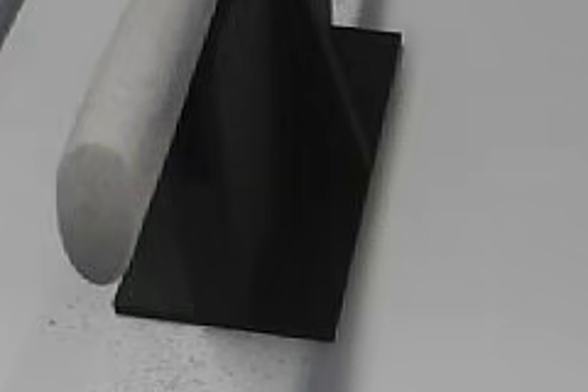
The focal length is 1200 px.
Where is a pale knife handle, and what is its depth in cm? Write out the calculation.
Pixel: (131, 111)
Endpoints: (98, 61), (183, 91)
Size in the image = sqrt((183 - 98)^2 + (91 - 61)^2) = 90 px
True size: about 2.2 cm
Depth = focal length * true size / size in the image = 1200 * 2.2 / 90 = 29.3 cm
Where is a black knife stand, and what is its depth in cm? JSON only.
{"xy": [256, 209], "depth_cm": 39.9}
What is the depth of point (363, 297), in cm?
42.6
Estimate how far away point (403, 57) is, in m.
0.502
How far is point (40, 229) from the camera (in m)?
0.445
